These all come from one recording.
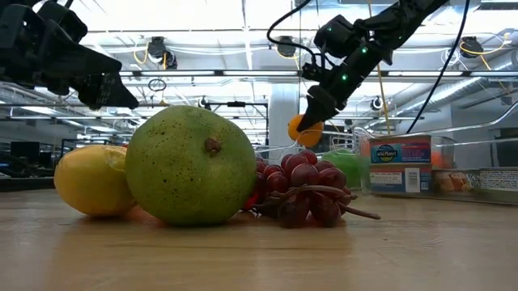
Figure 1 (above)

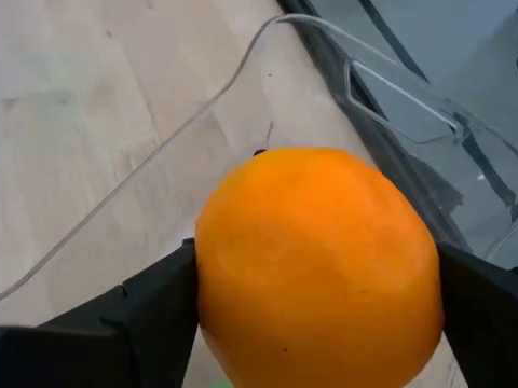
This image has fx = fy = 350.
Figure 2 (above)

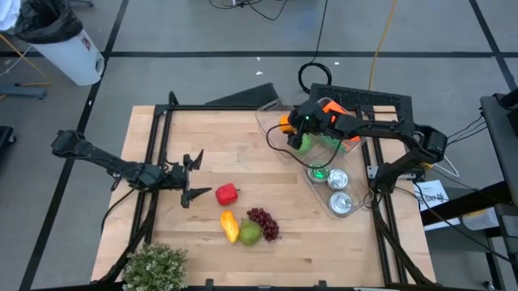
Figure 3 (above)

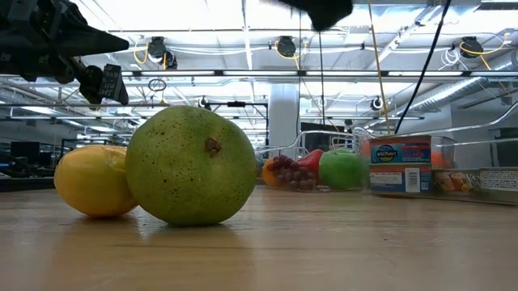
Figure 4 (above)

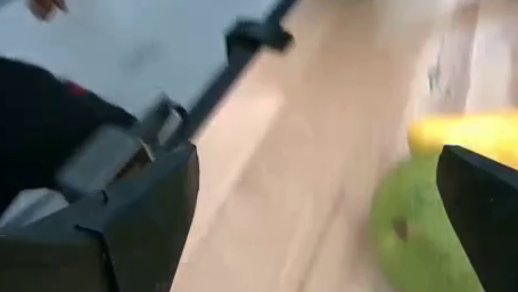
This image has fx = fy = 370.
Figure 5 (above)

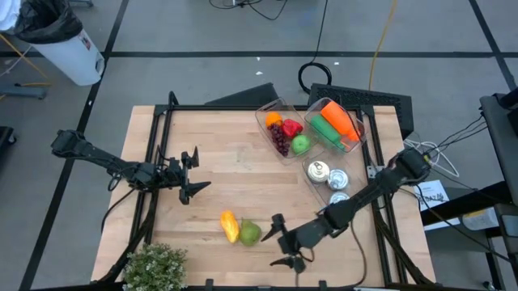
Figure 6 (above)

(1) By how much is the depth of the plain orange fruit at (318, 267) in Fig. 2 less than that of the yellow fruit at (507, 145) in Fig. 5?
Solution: 14.9 centimetres
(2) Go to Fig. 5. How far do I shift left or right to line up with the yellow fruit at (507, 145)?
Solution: 13.0 centimetres right
